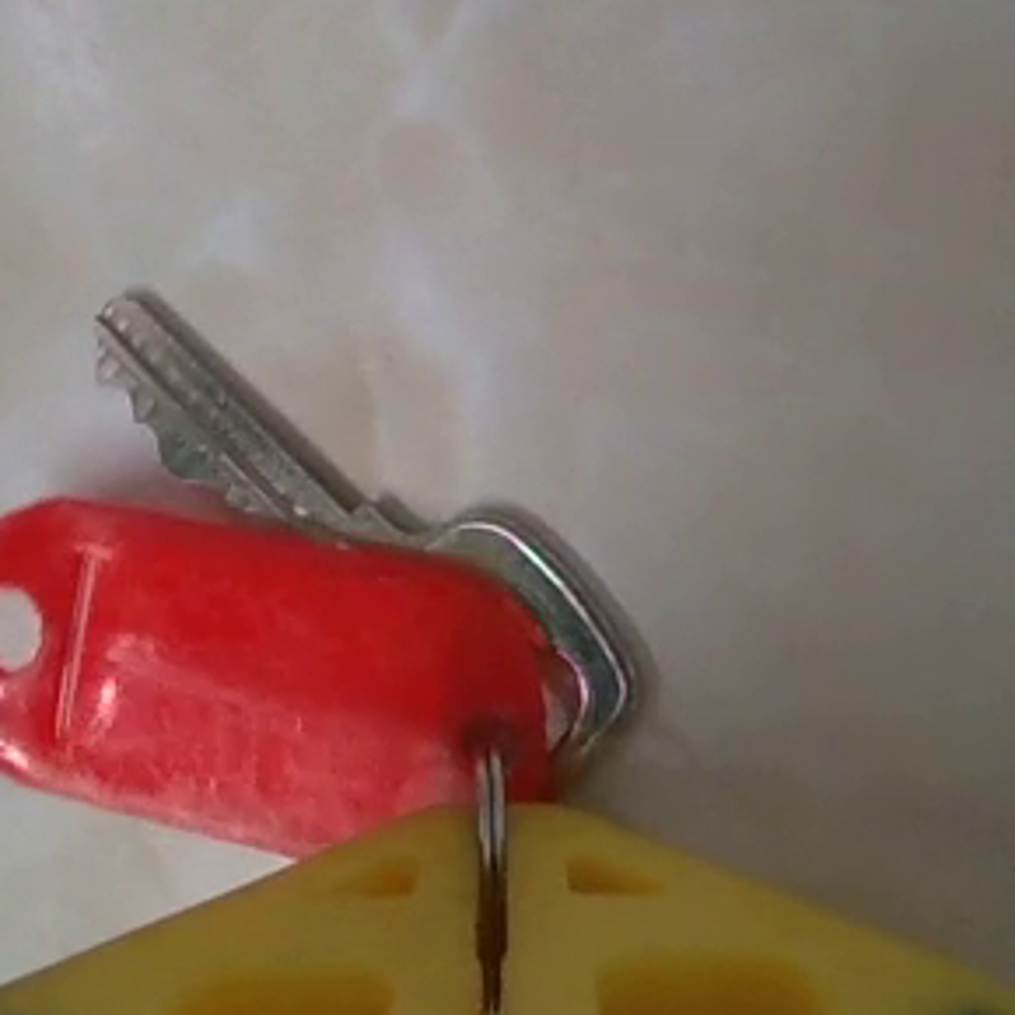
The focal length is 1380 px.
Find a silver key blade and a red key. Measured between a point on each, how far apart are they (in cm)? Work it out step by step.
Silver key blade: at (222, 435), depth ~ 10.8 cm
Red key: at (260, 687), depth ~ 9.8 cm
Difference across the image ~ 1.8 cm
Depth difference = 10.8 - 9.8 = 1.0 cm
Distance = sqrt(difference across the image**2 + depth difference**2) = sqrt(1.8**2 + 1.0**2) = 2.1 cm
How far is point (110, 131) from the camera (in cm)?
11.4
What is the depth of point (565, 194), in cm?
9.8
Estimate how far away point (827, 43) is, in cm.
9.2
